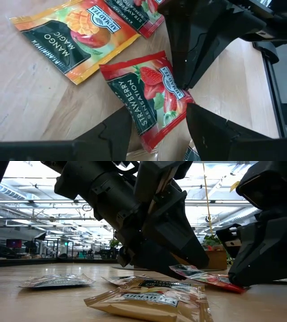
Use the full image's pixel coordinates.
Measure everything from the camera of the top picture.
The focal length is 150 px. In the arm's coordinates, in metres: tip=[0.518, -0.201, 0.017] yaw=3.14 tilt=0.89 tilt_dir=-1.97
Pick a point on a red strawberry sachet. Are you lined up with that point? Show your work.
Red strawberry sachet: at (152, 95)
Where the gripper would land if lowered straight down: (158, 107)
Error right in the image ≈ -0.005 m
Error up in the image ≈ 0.008 m
Image right, in the arm's axes = (cos(yaw), sin(yaw)) = (cos(3.14), sin(3.14)) = (-1.000, 0.002)
Image up, in the arm's axes = (-sin(yaw), cos(yaw)) = (-0.002, -1.000)
Move = error right × image right + error up × image up = -0.005 × (-1.000, 0.002) + 0.008 × (-0.002, -1.000) = (0.005, -0.008) m
Goal = tip + move = (0.518, -0.201) + (0.005, -0.008) = (0.523, -0.209) m
Distance to move = √(0.005² + (-0.008)²) = 0.009 m
Lined up (within 0.02 m)? 0.009 < 0.02, so yes
